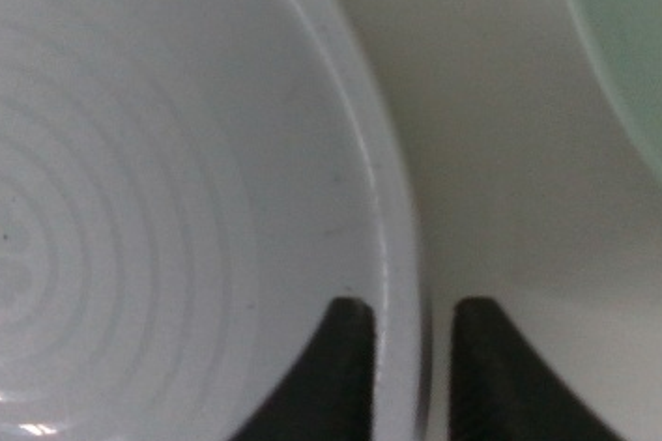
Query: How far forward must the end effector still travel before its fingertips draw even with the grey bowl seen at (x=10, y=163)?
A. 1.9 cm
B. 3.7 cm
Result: B.
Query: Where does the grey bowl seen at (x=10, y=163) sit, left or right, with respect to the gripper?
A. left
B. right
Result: A.
